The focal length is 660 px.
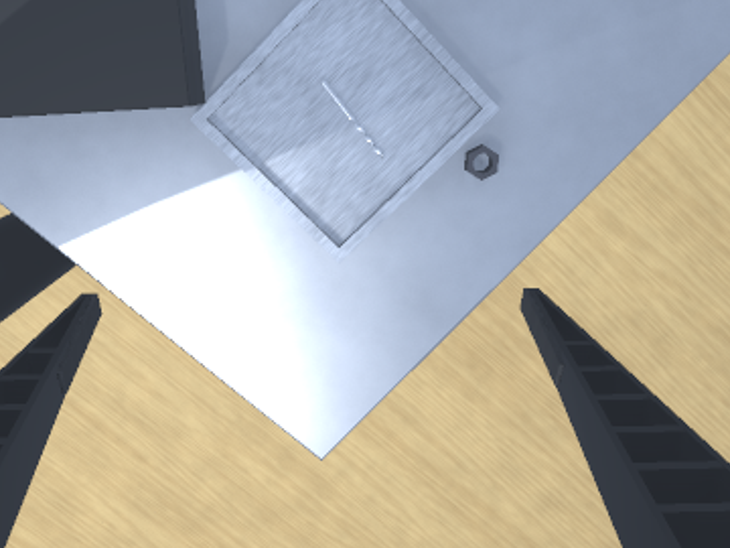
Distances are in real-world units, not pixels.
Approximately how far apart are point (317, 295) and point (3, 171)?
8.62 inches

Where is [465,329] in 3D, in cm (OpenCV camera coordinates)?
(17.1, 9.5, 114.0)

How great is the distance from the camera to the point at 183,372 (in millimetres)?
1133

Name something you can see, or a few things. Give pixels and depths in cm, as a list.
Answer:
- tray (376, 88): 40.5 cm
- nut (491, 161): 41.9 cm

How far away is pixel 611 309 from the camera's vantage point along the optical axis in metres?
1.145

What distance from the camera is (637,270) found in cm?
112.8

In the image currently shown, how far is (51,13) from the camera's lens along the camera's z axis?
33.8 centimetres

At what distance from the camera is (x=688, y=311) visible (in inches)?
45.46

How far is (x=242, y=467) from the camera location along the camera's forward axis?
119.2 centimetres

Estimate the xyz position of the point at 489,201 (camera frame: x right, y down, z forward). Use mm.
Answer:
(82, -47, 434)

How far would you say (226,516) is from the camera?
48.00 inches

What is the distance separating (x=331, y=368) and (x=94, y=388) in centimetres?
81.6

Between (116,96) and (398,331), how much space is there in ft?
0.772

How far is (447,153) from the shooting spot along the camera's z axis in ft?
1.354

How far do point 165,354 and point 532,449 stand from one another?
67.1 cm
